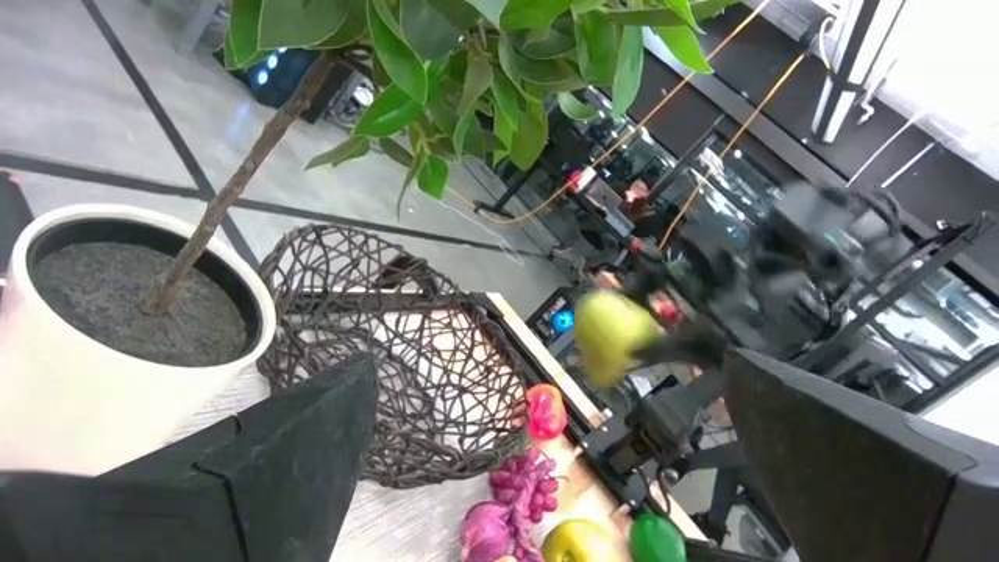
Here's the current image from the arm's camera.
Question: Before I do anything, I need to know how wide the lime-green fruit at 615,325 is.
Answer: 70 mm

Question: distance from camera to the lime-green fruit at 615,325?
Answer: 470 mm

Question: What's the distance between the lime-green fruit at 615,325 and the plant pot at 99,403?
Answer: 378 mm

